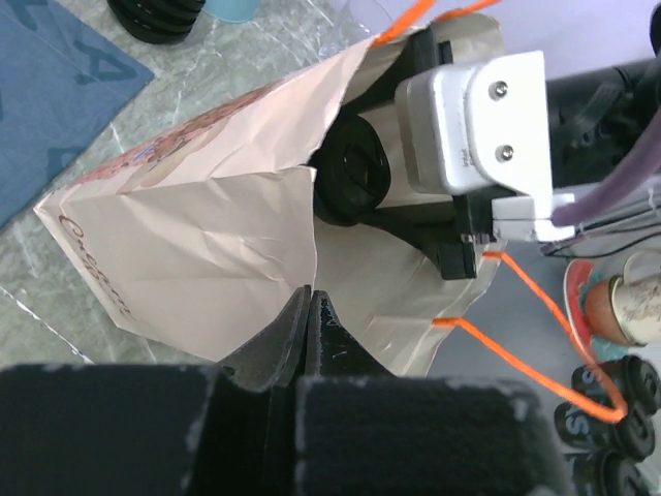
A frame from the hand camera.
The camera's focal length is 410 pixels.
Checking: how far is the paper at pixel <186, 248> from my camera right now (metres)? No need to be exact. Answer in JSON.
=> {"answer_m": 0.20}
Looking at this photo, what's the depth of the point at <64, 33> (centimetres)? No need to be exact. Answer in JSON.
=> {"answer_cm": 39}
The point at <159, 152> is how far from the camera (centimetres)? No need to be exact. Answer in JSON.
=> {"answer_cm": 21}
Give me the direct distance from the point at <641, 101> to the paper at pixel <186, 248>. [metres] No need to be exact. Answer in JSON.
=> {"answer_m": 0.21}
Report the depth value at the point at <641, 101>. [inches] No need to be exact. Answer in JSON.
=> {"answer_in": 7}
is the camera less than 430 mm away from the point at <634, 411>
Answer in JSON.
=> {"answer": false}
